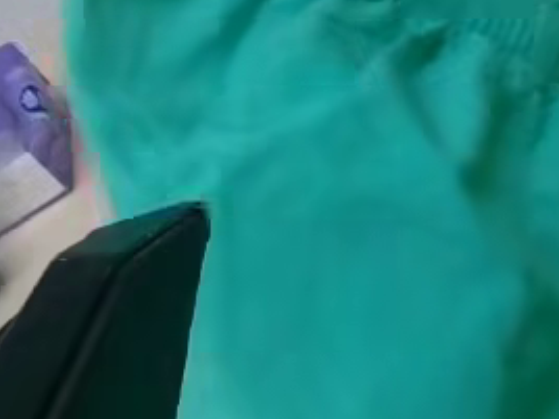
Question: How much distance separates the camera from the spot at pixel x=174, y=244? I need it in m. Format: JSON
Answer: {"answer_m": 0.093}

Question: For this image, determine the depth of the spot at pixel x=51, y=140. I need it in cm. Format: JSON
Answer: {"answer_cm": 55.1}

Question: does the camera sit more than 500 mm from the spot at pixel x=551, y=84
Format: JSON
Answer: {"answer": false}

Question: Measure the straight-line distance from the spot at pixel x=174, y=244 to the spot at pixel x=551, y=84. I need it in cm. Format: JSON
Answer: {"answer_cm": 17.5}

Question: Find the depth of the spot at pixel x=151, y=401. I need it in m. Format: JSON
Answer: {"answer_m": 0.085}

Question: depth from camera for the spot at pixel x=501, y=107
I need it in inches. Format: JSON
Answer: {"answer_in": 8.4}

